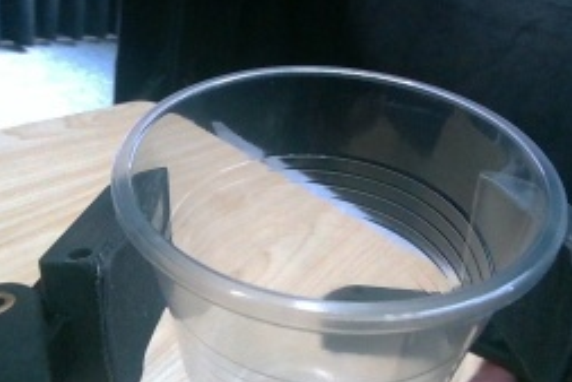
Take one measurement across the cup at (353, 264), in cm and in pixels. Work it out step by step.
Real size: about 5.5 cm
Edge pixels: (152, 264), (550, 264)
Size in the image = 550 - 152 = 398 px
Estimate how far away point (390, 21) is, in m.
1.17
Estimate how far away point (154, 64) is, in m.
1.48
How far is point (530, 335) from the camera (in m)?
0.09
